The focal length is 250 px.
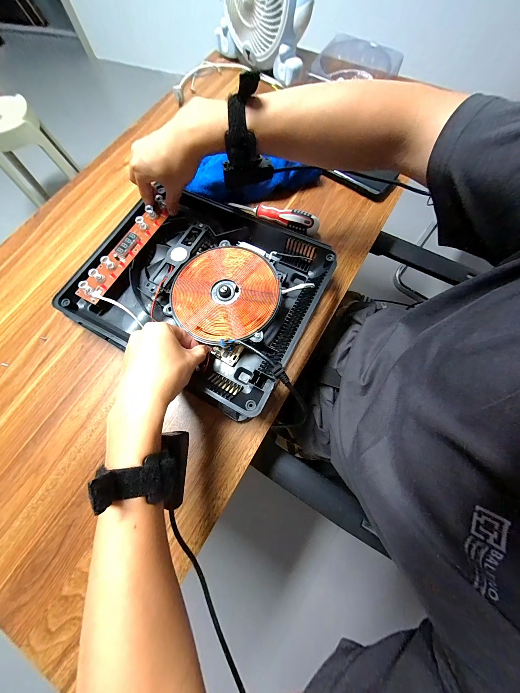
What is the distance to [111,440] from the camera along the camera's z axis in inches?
8.07

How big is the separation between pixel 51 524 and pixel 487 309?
566 millimetres

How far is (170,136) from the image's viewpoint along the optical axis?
11.93 inches

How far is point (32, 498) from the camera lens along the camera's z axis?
32.6cm

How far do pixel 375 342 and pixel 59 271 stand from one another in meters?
0.576

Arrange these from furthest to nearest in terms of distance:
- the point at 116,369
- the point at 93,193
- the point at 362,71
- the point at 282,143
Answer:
the point at 362,71 → the point at 93,193 → the point at 116,369 → the point at 282,143

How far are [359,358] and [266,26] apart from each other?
2.453 ft

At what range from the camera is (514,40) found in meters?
0.588

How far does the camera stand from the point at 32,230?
1.552 ft

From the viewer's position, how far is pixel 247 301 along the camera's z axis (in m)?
0.347

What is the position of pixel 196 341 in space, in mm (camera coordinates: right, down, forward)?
(-86, -6, 333)

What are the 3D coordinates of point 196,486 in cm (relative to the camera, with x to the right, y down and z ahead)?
(-8.4, 18.4, 32.3)

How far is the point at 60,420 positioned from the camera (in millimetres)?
356

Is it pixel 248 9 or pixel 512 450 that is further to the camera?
pixel 248 9

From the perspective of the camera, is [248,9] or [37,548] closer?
[37,548]

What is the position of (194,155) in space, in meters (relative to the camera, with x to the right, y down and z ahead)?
(-0.083, -0.241, 0.309)

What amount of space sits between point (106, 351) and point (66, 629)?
333mm

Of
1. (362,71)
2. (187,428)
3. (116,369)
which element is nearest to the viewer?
(187,428)

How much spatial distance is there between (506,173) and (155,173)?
1.258 feet

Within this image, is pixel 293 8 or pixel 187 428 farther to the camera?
pixel 293 8

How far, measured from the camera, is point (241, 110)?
27.6 centimetres

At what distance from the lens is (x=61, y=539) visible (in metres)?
0.308

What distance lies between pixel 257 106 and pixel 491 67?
0.856 meters
